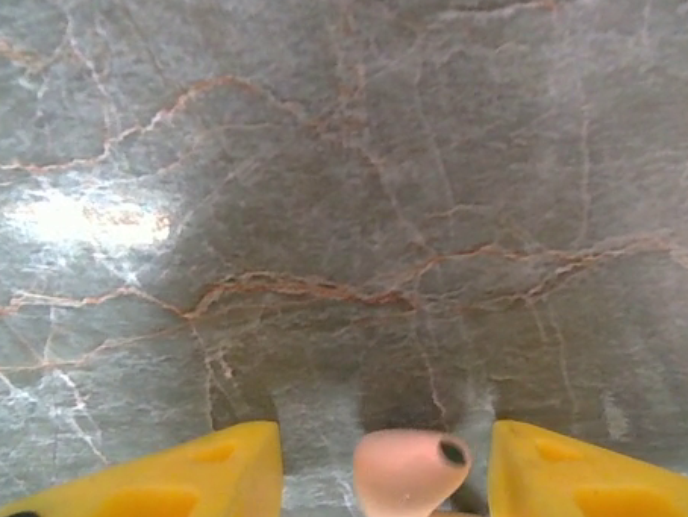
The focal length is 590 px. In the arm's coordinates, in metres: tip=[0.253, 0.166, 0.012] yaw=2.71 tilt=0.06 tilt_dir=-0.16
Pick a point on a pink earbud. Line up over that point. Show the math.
Pink earbud: at (415, 488)
Spot straight below the gripper: (385, 448)
Offset right in the picture ≈ 0.005 m
Offset up in the picture ≈ 0.007 m, ignoring height (the point only appears below the landing spot because of the viewpoint)
Picture right, in the arm's axes = (cos(yaw), sin(yaw)) = (cos(2.71), sin(2.71)) = (-0.908, 0.418)
Picture up, in the arm's axes = (-sin(yaw), cos(yaw)) = (-0.418, -0.908)
Move = offset right × picture right + offset up × picture up = 0.005 × (-0.908, 0.418) + 0.007 × (-0.418, -0.908) = (-0.007, -0.004) m
Target = tip + move = (0.253, 0.166) + (-0.007, -0.004) = (0.246, 0.162) m
Length of the move = √((-0.007)² + (-0.004)²) = 0.008 m
Lined up to begin with (within 0.02 m)? 0.008 < 0.02, so yes
